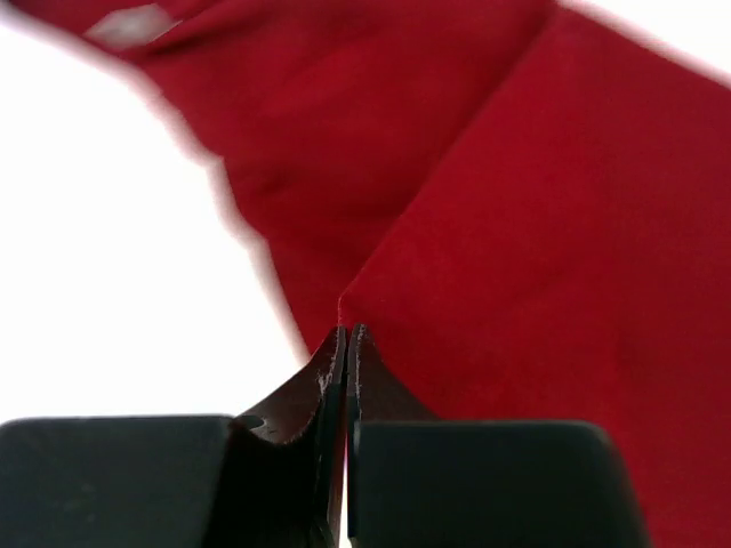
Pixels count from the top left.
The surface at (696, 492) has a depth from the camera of 21 centimetres.
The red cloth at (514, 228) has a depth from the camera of 21 centimetres.
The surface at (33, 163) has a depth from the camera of 27 centimetres.
